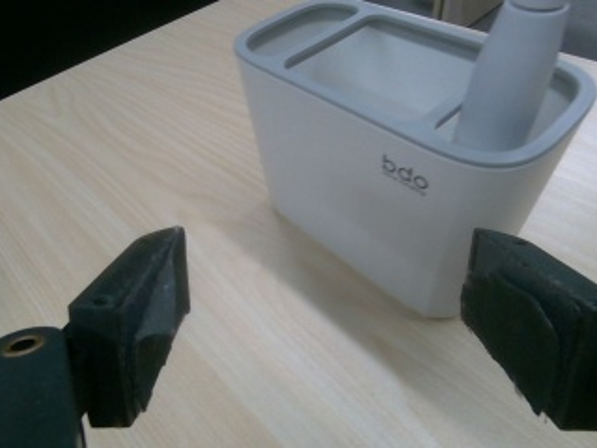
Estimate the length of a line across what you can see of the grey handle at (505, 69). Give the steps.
Physical span ≈ 2.2 cm
Opposite edges: (478, 60), (547, 83)
Apparent span = √((547 − 478)² + (83 − 60)²) = 73 px
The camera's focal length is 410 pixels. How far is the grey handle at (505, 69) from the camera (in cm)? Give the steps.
Distance from the camera = focal length × physical span / apparent span = 410 × 2.2 / 73 = 12.4 cm
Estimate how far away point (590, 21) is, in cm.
169.0
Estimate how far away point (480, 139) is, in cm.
14.0
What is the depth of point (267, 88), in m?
0.187
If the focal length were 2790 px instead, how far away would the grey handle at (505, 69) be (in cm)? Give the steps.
Distance from the camera = focal length × physical span / apparent span = 2790 × 2.2 / 73 = 84.1 cm
